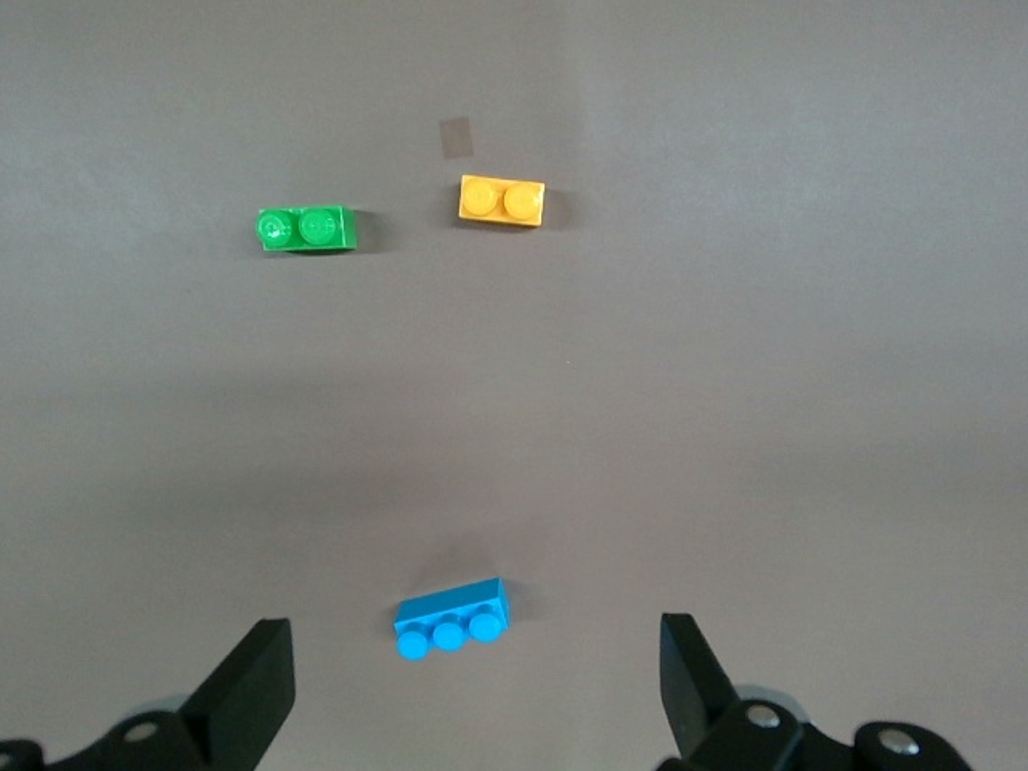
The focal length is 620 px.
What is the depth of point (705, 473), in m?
0.550
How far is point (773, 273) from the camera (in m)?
0.515
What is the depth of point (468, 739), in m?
0.606
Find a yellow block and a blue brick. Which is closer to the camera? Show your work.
Yellow block: at (508, 201), depth ≈ 45.9 cm
Blue brick: at (440, 619), depth ≈ 53.6 cm
Compare the depths: 45.9 < 53.6
Closer to the camera: yellow block
